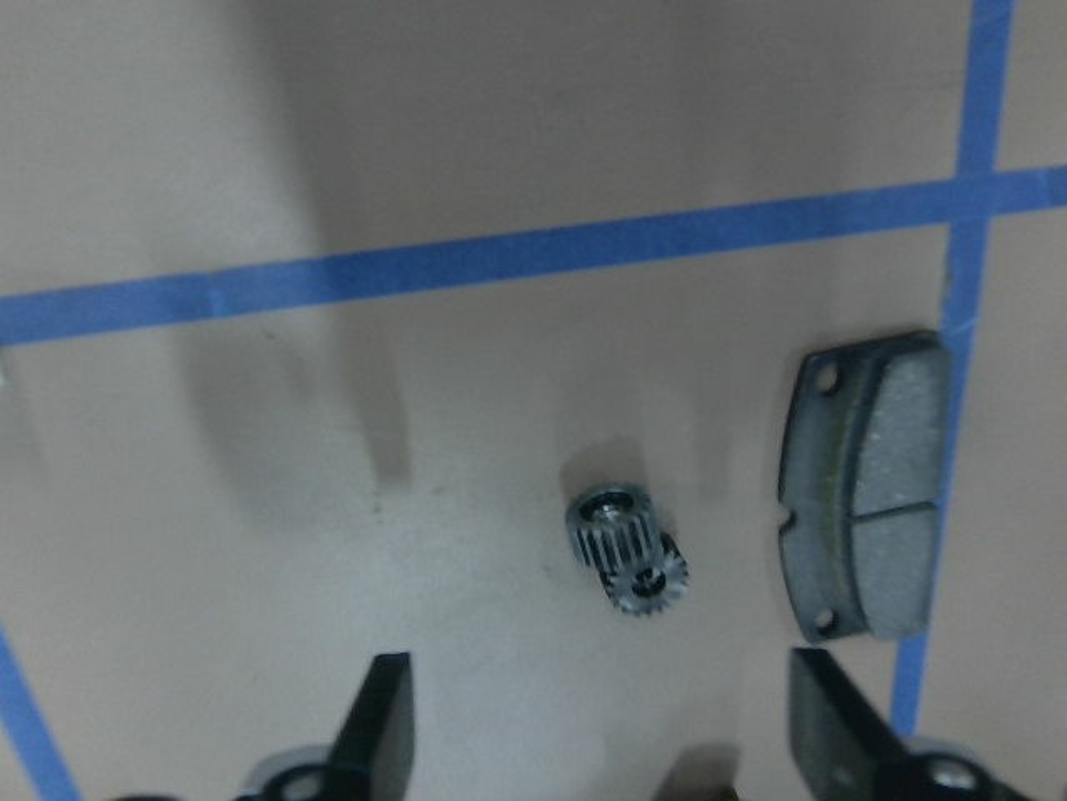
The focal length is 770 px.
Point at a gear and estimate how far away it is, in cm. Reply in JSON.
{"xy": [646, 588], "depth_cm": 19.8}
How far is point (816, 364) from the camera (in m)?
0.19
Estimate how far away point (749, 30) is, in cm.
15.7
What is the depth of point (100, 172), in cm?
14.6
